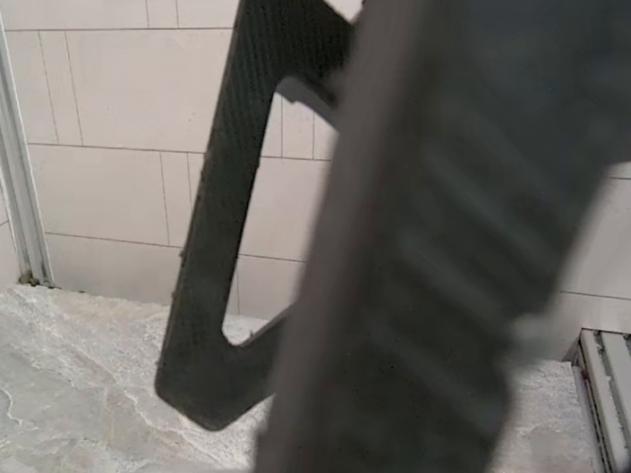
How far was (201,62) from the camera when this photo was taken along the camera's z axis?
0.695 m

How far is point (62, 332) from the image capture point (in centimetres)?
69.8

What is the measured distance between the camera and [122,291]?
0.849m

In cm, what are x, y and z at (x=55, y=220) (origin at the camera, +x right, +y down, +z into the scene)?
(-37.8, -1.9, 82.9)

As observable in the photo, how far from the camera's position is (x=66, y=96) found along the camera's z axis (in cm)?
74.8

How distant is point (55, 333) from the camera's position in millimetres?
693

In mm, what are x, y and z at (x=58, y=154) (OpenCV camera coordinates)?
(-349, -101, 783)

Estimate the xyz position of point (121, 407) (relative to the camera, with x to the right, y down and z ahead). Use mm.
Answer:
(-198, 162, 573)

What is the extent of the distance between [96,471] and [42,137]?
1.504 ft

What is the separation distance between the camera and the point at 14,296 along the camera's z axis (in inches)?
30.44

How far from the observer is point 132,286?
2.760 ft

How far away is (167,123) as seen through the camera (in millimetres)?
733

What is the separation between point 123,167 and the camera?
0.769 m
